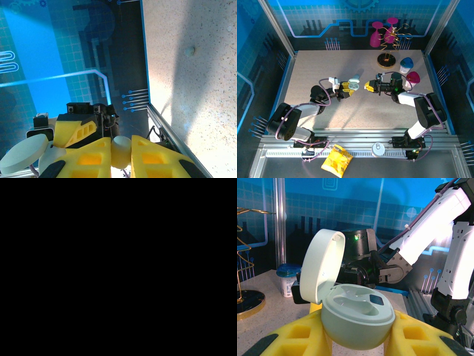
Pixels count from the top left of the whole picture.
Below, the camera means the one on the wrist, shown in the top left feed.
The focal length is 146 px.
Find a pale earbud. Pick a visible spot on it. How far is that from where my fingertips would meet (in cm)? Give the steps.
Where the fingertips would meet: at (121, 144), depth ≈ 9.3 cm
Pale earbud: at (121, 150), depth ≈ 8.2 cm
Forward = object depth − fingertip depth = 8.2 − 9.3 = -1.1 cm
Right of the fingertips ≈ 0.0 cm
Down from the fingertips ≈ -0.1 cm
Distance = √(forward² + right² + down²) = √((-1.1)² + 0.0² + (-0.1)²) = 1.1 cm
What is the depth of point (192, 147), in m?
0.360
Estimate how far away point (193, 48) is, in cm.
29.2
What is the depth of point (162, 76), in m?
0.502
